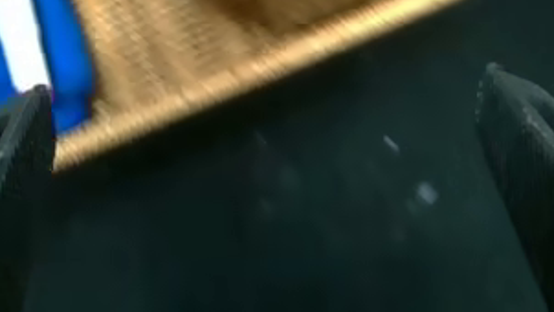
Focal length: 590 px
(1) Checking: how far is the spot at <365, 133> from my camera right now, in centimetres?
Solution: 33.6 cm.
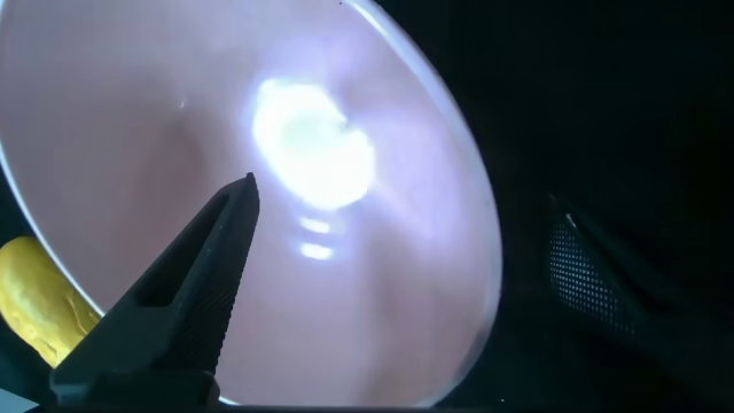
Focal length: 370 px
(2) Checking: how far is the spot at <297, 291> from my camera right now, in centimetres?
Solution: 16.6 cm.
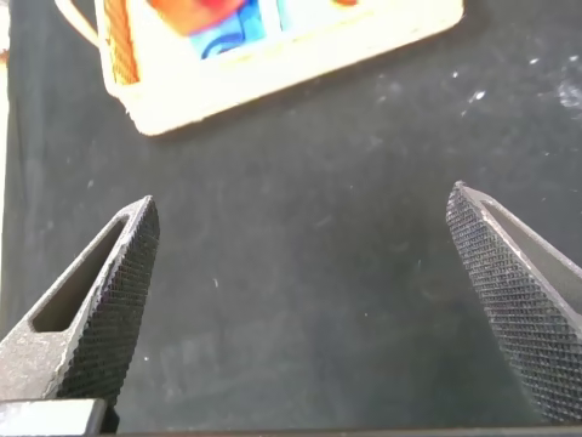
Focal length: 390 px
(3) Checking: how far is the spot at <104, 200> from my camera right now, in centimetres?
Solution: 41.6 cm.
